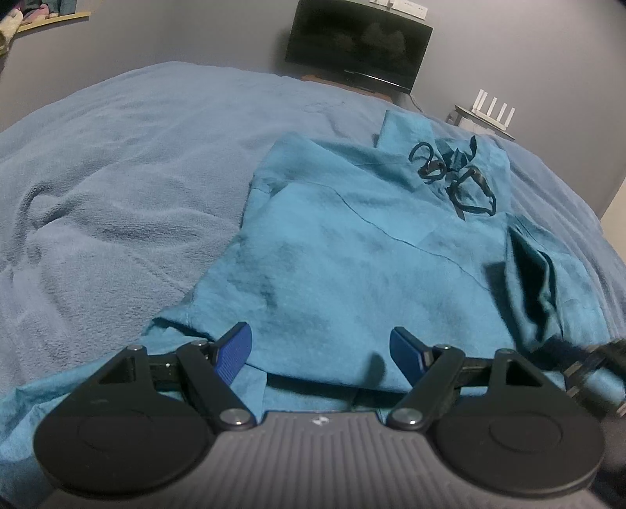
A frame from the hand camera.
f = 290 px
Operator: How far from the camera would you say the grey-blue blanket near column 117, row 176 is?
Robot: 26.4 cm from the camera.
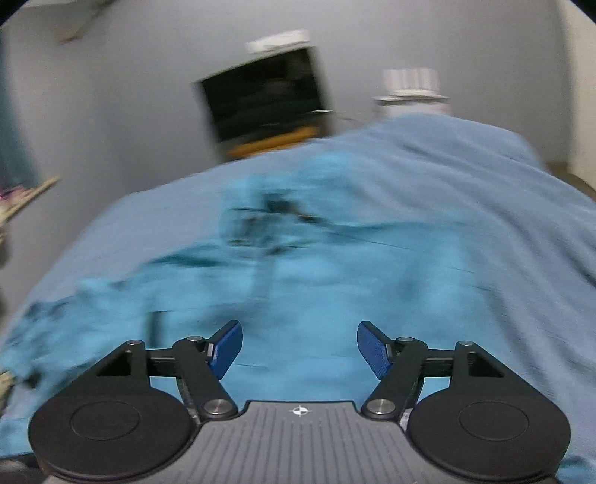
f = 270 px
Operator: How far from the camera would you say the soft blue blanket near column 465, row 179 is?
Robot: 49.0 cm from the camera.
